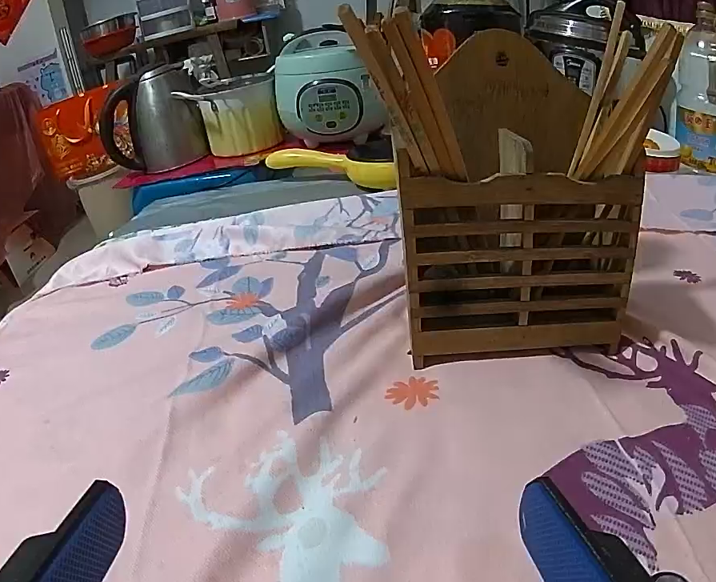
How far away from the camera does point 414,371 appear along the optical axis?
0.969 feet

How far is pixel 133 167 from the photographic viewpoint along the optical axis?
0.93 metres

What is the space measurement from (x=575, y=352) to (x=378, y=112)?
27.46 inches

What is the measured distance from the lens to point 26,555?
0.214 ft

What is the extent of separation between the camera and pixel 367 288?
1.242 feet

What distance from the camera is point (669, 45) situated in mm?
189

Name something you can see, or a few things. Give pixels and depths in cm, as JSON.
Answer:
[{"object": "slatted wooden utensil holder", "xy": [522, 266], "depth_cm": 27.2}, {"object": "pink deer-print cloth", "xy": [241, 427], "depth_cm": 26.0}]

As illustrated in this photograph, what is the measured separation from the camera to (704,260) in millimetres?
388

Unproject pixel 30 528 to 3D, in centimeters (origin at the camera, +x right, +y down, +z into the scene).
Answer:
(-17.2, 12.1, 19.4)

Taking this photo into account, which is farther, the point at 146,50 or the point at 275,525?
the point at 146,50

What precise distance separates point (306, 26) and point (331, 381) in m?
2.28

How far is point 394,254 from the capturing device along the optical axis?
44.0 centimetres

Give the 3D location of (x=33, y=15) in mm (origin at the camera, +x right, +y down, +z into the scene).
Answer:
(-1426, -1318, 1625)

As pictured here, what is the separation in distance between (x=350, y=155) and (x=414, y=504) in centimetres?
56.1

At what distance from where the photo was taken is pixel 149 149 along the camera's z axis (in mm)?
911

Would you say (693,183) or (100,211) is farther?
(100,211)

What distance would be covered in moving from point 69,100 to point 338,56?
1.41 meters

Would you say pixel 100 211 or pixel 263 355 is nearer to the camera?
pixel 263 355
